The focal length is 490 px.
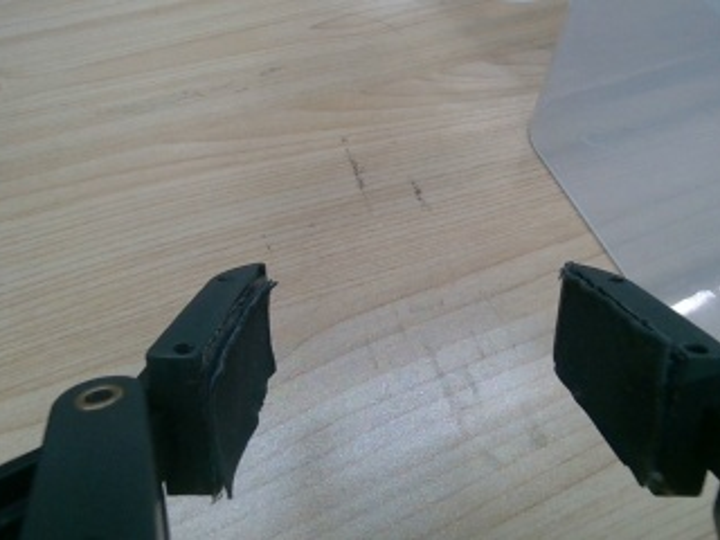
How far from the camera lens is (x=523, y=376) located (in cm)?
16.1

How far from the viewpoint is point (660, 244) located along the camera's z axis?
16.5 centimetres

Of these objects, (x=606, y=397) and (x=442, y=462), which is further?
(x=442, y=462)

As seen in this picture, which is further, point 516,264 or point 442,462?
point 516,264

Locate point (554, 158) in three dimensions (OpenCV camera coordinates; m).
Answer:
(0.079, -0.045, 0.198)

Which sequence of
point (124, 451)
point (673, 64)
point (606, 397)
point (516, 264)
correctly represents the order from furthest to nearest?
point (516, 264) > point (673, 64) > point (606, 397) > point (124, 451)

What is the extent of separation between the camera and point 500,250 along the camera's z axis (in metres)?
0.185

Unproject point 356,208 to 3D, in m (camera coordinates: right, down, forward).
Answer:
(-0.001, -0.025, 0.196)

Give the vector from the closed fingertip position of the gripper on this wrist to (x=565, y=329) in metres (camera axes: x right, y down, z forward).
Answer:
(0.032, 0.005, -0.013)

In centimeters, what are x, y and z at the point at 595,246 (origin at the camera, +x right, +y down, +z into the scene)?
(9.0, -0.9, 18.5)

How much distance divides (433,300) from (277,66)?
0.471ft

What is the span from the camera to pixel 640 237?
0.169 metres

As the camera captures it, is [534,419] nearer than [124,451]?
No

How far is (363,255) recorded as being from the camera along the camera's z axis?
0.608 ft

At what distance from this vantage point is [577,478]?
0.476ft

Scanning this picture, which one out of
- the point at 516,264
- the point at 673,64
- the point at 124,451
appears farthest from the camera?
the point at 516,264

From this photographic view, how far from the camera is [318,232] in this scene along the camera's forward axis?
0.626ft

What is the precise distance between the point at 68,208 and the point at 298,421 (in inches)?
5.14

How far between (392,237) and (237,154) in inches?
3.10

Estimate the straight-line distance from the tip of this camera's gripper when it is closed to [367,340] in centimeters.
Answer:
5.8

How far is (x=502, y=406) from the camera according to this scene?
0.156m

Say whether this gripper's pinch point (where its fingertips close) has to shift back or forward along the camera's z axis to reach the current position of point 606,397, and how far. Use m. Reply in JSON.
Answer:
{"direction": "back", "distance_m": 0.028}

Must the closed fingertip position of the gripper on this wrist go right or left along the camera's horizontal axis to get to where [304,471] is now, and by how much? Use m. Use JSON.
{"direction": "left", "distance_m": 0.027}

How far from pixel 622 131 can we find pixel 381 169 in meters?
0.090

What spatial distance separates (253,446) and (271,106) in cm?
15.0

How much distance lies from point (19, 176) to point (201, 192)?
0.261 ft

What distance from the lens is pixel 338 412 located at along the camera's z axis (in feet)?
0.513
